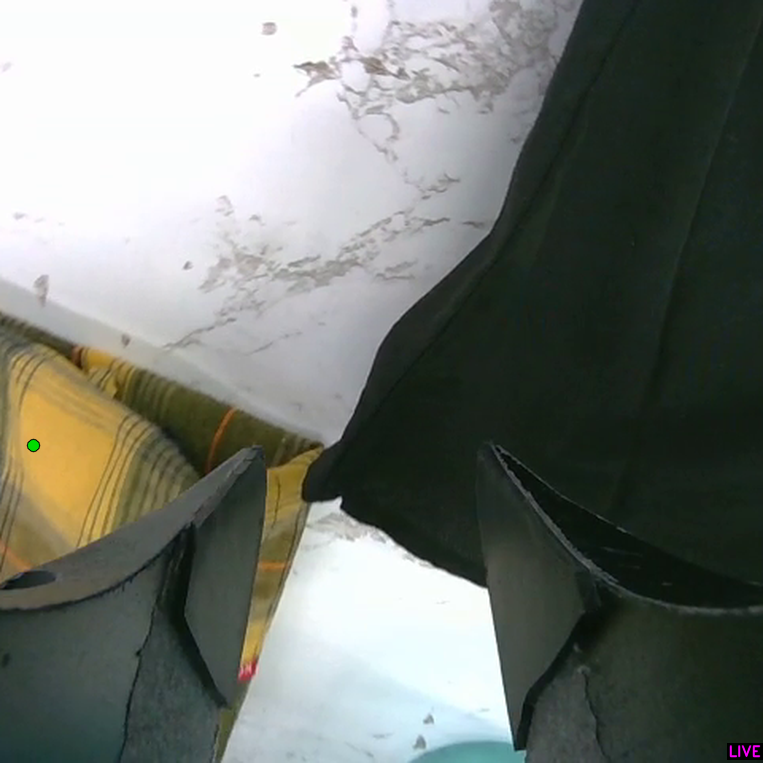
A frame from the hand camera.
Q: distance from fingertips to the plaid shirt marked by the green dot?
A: 12.6 cm.
